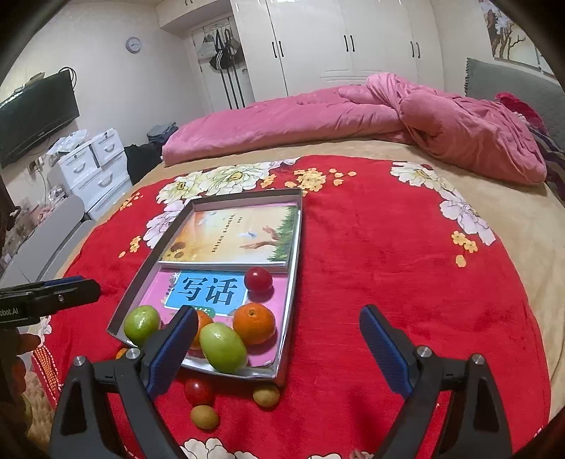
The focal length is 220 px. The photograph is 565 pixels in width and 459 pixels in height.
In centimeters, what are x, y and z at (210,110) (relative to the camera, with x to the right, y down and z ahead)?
(-111.0, -218.7, 284.5)

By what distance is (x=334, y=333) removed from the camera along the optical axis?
0.195 metres

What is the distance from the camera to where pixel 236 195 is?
15.45 inches

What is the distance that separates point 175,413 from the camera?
5.95 inches

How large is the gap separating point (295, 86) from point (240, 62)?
3.668 feet

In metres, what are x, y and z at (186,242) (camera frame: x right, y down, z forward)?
(-0.156, -0.008, 0.336)

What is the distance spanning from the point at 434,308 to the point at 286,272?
0.183 m

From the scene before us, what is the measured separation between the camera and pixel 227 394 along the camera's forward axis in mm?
168

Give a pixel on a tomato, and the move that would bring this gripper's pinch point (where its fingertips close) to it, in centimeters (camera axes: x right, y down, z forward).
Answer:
[199,390], offset (-7.6, 9.6, 2.9)

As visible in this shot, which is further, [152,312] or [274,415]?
[152,312]

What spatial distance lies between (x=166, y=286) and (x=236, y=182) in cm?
28.8

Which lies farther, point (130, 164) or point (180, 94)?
point (180, 94)

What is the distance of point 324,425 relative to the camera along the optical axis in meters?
0.130

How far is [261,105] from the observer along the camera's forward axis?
2.688 feet

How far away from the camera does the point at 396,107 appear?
531 mm

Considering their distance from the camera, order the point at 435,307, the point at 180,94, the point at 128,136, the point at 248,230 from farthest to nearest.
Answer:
the point at 180,94 → the point at 128,136 → the point at 248,230 → the point at 435,307

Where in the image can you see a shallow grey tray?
(295,254)

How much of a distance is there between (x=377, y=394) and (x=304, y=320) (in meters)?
0.106

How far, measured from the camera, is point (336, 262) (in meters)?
0.260
